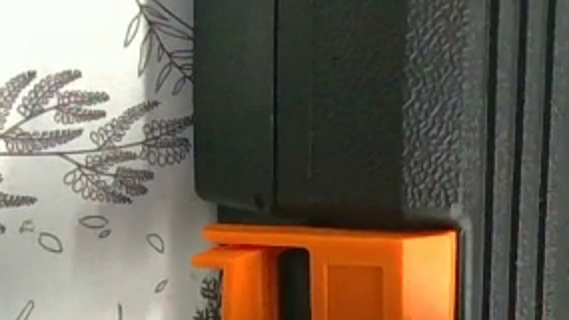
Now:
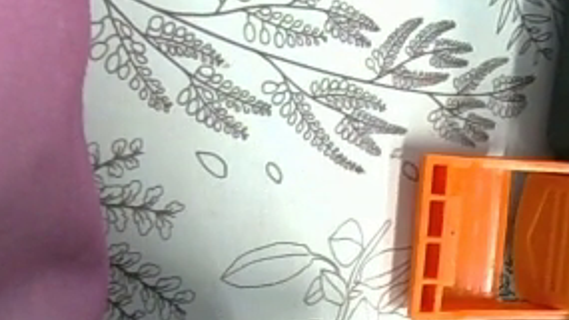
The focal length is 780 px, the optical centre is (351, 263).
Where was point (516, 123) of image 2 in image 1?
[180, 168]
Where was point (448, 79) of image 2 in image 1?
[82, 134]
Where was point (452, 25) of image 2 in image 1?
[77, 74]
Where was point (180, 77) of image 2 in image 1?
out of view
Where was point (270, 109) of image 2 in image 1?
out of view
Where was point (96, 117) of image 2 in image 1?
out of view
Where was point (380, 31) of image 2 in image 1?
out of view
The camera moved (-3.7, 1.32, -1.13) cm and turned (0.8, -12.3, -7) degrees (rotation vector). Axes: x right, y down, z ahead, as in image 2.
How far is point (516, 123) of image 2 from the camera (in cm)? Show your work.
Match in image 1: (180, 168)
Lens distortion: small
Corrected for the turn = (180, 168) rotated by (-0.8, 12.3, 7) degrees = (362, 171)
Parallax in x = 362 - 516 = -154 px
Pixels from centre = 362 - 351 = 11 px
Depth = (focal length * move right - pixels from centre * move ahead) / parallax = (780 * (-3.7) - 11 * (-1.13)) / (-154) = (-2886 - (-12.43)) / (-154) = -2873.57 / (-154) = 18.7 cm
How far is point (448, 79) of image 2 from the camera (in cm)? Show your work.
Match in image 1: (82, 134)
Lens distortion: small
Corrected for the turn = (82, 134) rotated by (-0.8, 12.3, 7) degrees = (275, 131)
Parallax in x = 275 - 448 = -173 px
Pixels from centre = 275 - 351 = -76 px
Depth = (focal length * move right - pixels from centre * move ahead) / parallax = (780 * (-3.7) - (-76) * (-1.13)) / (-173) = (-2886 - 85.88) / (-173) = -2971.88 / (-173) = 17.2 cm
